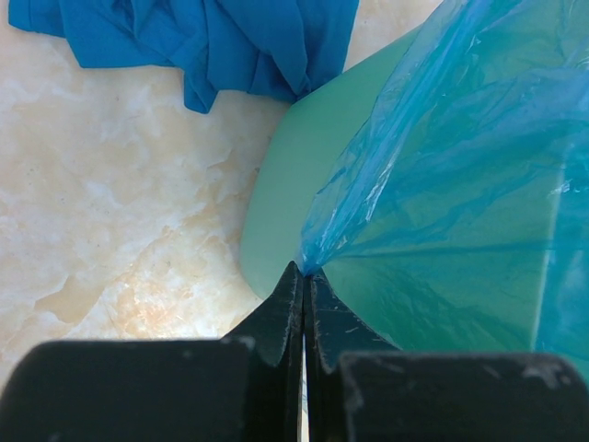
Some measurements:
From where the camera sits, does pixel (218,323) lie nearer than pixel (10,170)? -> No
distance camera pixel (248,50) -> Around 286 millimeters
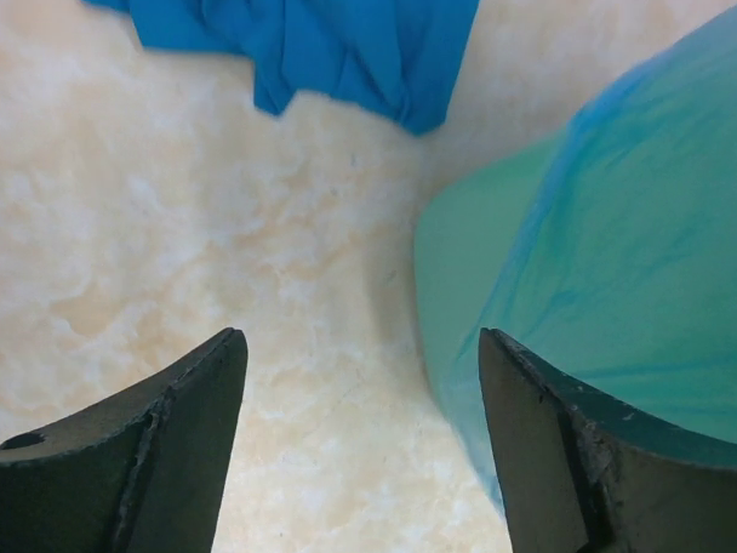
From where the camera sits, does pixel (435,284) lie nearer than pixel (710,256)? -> No
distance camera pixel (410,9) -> Around 312 millimeters
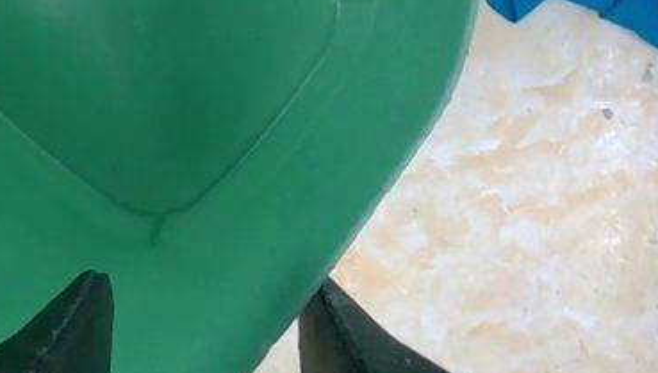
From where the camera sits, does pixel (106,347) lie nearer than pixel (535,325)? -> Yes
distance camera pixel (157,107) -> Around 300 millimeters
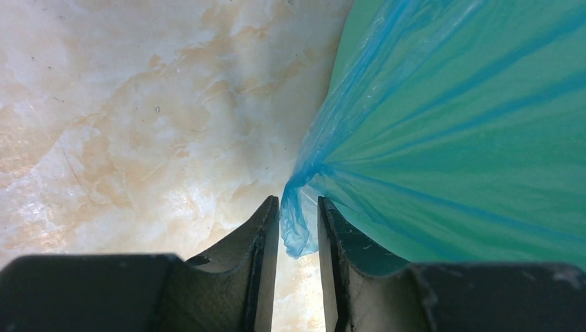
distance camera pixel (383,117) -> Around 222 millimeters
